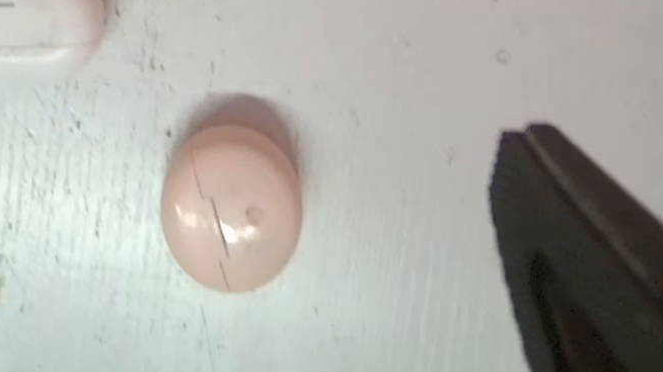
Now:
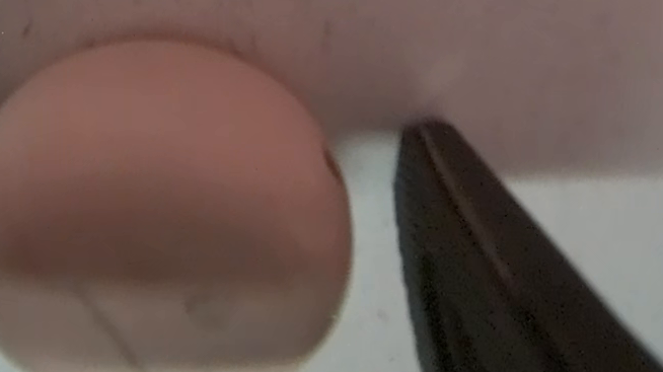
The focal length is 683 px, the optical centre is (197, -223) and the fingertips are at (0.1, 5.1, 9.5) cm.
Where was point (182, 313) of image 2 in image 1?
[243, 242]
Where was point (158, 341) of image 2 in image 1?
[233, 257]
